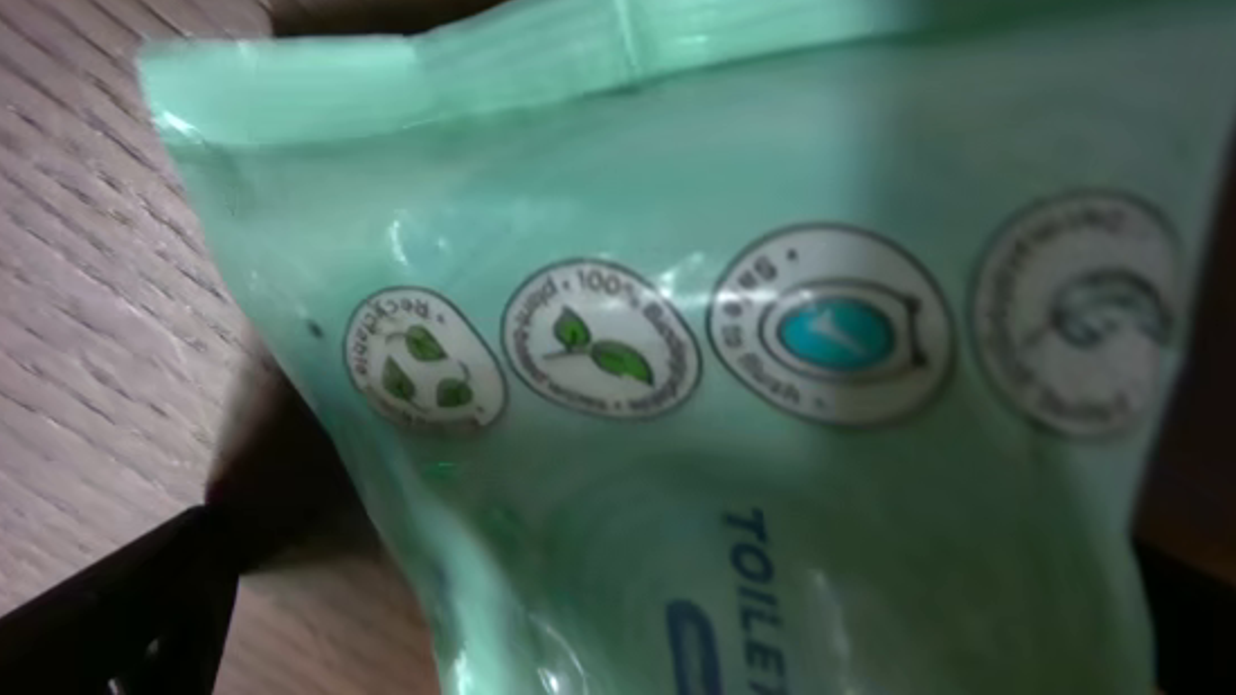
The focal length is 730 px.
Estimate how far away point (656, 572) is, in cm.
7.4
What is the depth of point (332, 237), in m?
0.07
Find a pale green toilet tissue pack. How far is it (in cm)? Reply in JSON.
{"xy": [705, 244], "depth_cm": 6.6}
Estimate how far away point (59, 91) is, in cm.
7.4
